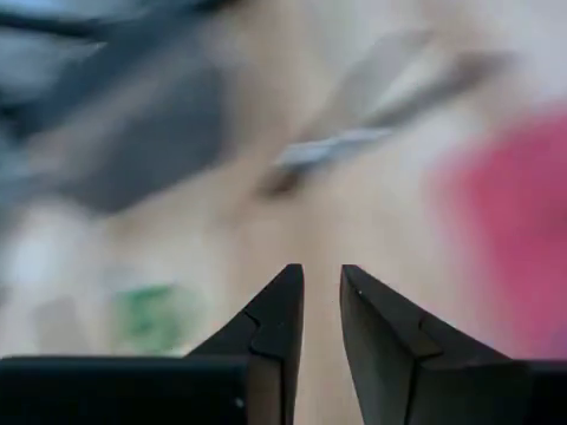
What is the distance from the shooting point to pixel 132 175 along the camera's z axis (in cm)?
32.0

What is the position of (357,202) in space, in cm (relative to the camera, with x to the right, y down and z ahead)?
(4.6, -0.6, 24.1)

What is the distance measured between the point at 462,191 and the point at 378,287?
0.478ft

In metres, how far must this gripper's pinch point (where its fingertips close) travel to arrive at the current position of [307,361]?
0.121

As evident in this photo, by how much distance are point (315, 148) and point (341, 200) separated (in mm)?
52

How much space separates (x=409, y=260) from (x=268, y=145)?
15.1 cm

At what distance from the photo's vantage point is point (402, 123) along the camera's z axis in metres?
0.250

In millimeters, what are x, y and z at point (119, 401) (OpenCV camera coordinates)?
(-16, 18, 36)

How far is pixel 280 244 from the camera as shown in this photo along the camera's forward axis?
10.15 inches

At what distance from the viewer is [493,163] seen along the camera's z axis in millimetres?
207

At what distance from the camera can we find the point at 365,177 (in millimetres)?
246

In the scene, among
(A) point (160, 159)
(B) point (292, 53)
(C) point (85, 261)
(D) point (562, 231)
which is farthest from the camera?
(C) point (85, 261)

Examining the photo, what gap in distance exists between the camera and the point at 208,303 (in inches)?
10.55

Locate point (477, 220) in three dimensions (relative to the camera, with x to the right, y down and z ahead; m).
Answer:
(0.101, 0.004, 0.198)

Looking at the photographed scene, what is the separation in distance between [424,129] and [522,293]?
11.3cm

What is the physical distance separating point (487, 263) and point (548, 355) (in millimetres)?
46

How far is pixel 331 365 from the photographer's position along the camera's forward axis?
0.205 m

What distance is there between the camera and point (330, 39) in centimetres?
32.7

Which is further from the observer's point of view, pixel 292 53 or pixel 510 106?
pixel 292 53

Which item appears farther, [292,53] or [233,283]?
[292,53]

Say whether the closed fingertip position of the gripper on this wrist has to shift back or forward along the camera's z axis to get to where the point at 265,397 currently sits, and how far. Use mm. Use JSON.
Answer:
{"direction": "back", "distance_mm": 65}

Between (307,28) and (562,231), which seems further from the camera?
(307,28)

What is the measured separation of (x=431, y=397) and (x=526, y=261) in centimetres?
15.5

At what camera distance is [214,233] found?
11.68 inches

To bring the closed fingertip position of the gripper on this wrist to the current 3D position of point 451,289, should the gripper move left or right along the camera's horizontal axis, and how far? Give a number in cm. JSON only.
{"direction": "right", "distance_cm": 7.3}

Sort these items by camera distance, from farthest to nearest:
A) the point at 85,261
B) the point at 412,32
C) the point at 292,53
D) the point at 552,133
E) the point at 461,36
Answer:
the point at 85,261 > the point at 292,53 > the point at 412,32 > the point at 461,36 > the point at 552,133

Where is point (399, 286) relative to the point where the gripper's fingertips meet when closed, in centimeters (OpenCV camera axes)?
(5.1, 2.0, 9.5)
